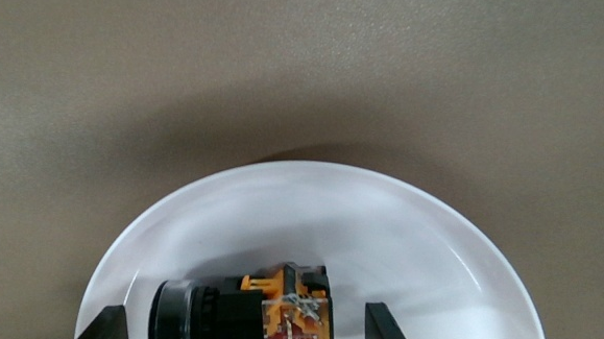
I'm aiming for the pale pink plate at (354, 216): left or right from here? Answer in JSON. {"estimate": "right"}
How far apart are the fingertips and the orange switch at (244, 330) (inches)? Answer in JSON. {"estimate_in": 0.7}
